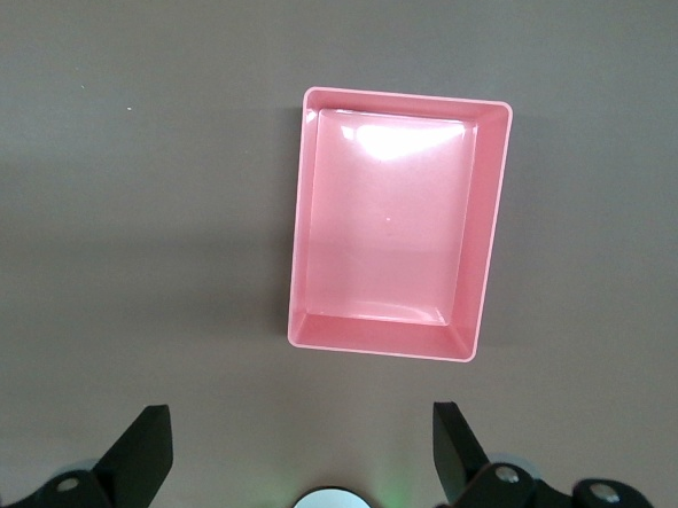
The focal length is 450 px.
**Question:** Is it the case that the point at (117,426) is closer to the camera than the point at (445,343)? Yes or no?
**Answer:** no

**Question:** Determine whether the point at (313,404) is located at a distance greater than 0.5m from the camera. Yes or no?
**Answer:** yes

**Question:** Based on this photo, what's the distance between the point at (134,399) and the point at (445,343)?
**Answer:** 0.492m

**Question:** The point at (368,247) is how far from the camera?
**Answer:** 0.645m

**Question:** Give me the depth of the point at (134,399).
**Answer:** 0.700m

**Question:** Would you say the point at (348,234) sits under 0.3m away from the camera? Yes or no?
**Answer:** no

